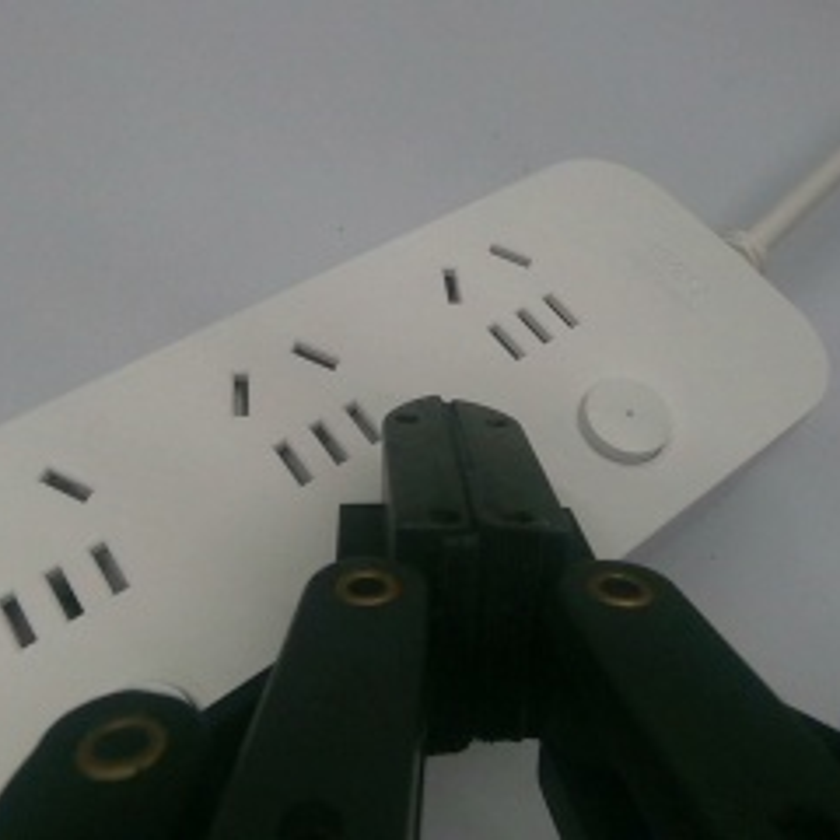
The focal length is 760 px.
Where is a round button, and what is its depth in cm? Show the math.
Position in the image: (628, 421)
Opposite edges: (579, 421), (670, 421)
Size in pixels = 670 − 579 = 91 px
Actual size ≈ 1.5 cm
Distance = focal length × actual size / size in pixels = 760 × 1.5 / 91 = 12.5 cm
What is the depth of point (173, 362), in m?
0.118
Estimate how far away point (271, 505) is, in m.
0.108
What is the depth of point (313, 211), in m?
0.180
